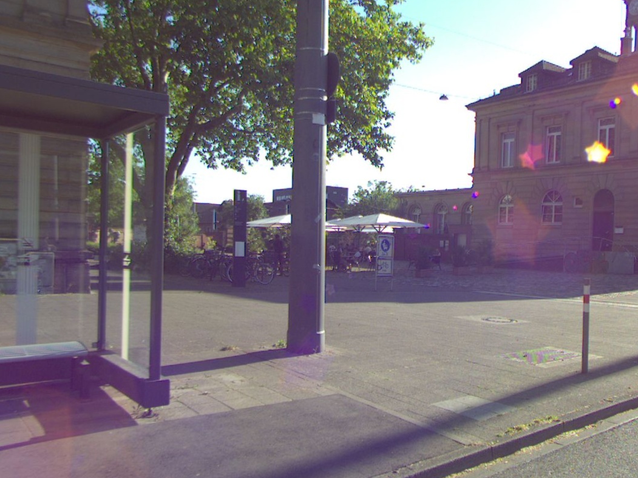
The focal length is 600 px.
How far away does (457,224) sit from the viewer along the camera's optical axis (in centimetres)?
4104

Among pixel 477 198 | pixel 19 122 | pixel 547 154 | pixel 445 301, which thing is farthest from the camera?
pixel 477 198

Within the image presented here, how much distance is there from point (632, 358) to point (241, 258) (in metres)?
11.9

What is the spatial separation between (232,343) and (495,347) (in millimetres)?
3559

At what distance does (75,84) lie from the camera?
174 inches

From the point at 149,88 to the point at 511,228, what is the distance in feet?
114

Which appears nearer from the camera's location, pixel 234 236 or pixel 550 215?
pixel 234 236

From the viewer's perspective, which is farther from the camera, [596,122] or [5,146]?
[596,122]

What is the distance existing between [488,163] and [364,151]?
19592mm

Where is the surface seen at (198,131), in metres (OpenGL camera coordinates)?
(-5.44, 4.68, -28.11)

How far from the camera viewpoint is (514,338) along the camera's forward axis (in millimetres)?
9033

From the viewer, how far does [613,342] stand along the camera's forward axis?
29.3ft

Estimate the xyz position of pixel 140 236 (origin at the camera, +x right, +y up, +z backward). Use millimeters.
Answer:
(-7714, 84, -27045)

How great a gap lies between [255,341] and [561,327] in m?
5.87

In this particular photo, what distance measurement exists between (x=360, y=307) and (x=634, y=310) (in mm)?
6980

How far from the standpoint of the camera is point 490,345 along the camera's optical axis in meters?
8.28

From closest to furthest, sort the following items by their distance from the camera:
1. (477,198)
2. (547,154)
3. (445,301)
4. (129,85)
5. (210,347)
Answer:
(129,85), (210,347), (445,301), (547,154), (477,198)

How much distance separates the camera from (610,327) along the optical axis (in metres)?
10.8

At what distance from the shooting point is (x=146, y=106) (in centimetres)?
476

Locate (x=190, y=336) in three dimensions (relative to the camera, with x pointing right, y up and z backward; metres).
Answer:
(-1.74, -1.28, -8.39)

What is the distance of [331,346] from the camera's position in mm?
7897

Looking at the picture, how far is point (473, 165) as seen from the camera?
39337 millimetres

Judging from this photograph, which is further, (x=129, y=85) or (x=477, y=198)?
(x=477, y=198)
